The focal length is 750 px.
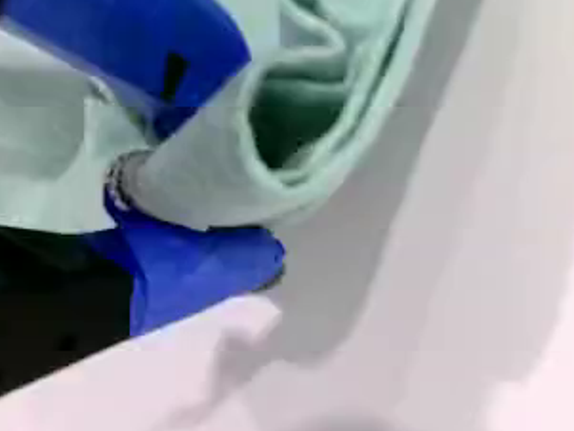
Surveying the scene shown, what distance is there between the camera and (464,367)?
14.8cm

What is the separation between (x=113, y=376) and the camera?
192mm

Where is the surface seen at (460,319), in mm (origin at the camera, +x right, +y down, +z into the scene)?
(35, 21, 150)

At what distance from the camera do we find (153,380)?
186mm

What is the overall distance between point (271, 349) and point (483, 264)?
0.174 feet

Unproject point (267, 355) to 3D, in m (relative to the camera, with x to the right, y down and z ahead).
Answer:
(-0.004, 0.033, 0.172)

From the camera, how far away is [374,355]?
15.9 cm

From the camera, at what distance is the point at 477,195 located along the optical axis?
0.499 ft

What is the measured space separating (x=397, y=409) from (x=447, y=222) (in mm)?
40

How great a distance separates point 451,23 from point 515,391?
0.251 feet

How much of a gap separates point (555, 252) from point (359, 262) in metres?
0.041

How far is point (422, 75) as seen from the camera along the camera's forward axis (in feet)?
0.530

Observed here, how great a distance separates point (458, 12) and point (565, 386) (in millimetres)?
79

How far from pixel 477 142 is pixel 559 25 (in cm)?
2.7

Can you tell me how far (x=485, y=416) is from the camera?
14.5 centimetres

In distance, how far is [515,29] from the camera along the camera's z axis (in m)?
0.153

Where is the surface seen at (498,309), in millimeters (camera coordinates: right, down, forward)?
(42, 19, 146)

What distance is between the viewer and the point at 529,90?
15.0 cm
